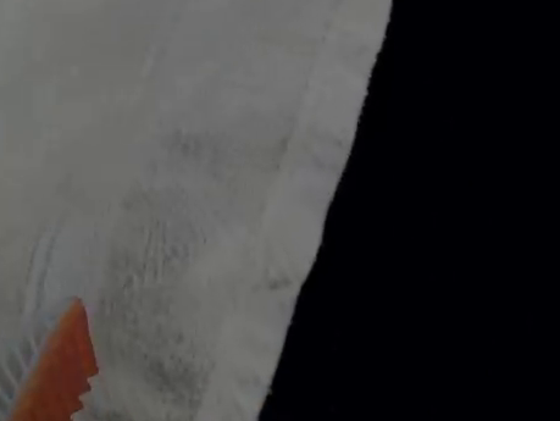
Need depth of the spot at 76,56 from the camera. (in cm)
The camera is 25.5 cm from the spot at 76,56.
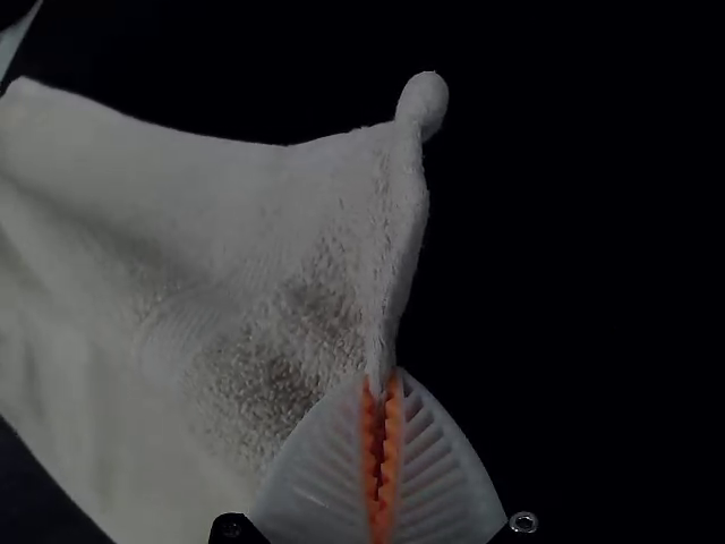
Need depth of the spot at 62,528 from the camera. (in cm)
The camera is 30.7 cm from the spot at 62,528.
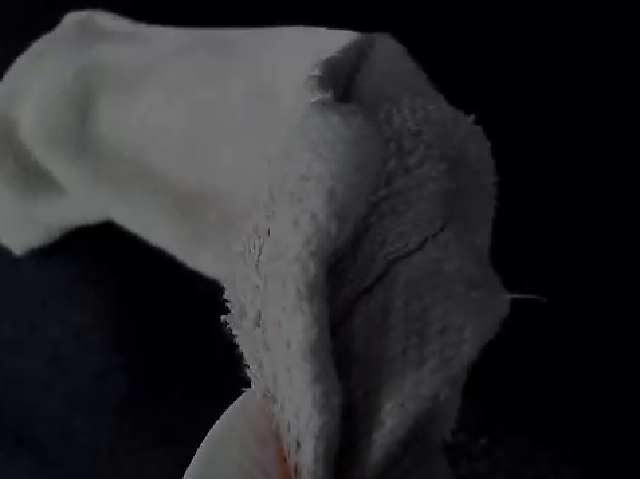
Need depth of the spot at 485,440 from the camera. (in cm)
The camera is 21.3 cm from the spot at 485,440.
